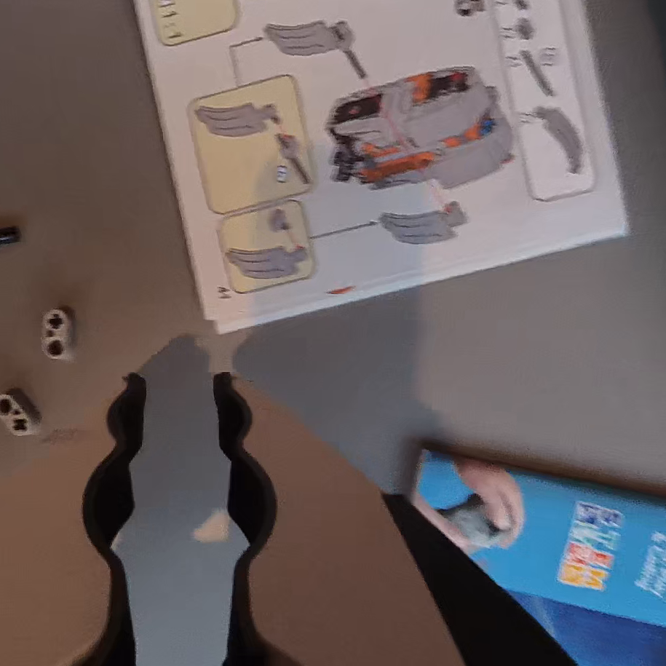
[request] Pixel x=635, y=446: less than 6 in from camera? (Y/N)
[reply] N
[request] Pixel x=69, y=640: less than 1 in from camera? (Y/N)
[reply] N
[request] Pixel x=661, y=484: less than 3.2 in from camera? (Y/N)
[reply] N
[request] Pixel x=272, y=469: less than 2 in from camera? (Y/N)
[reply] N
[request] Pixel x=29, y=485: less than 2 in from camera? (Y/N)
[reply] N
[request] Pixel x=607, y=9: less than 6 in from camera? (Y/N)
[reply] N
